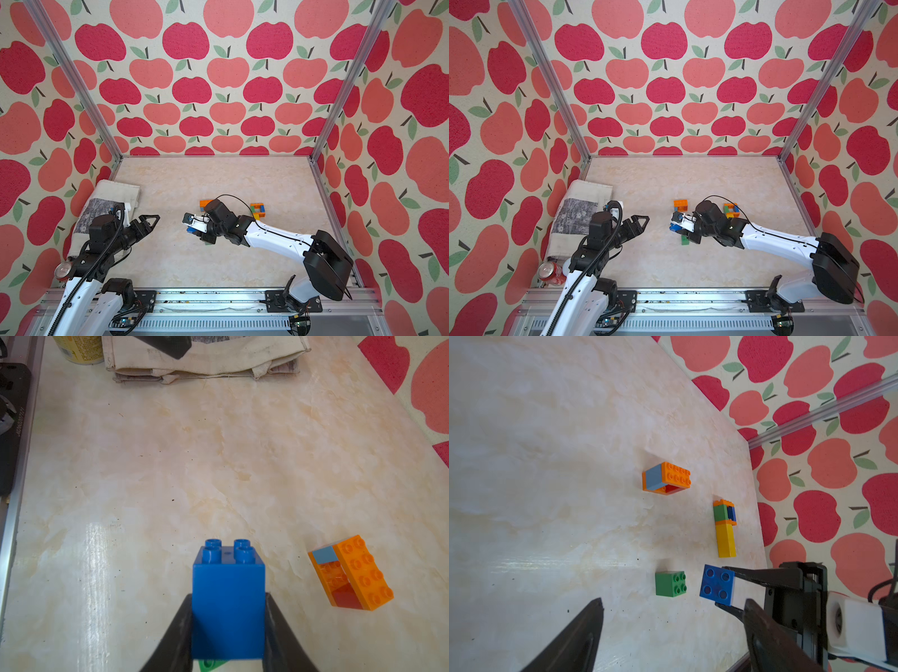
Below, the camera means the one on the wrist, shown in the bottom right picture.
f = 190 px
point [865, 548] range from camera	0.61 meters
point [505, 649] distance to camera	0.17 meters
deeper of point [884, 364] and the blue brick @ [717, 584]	point [884, 364]
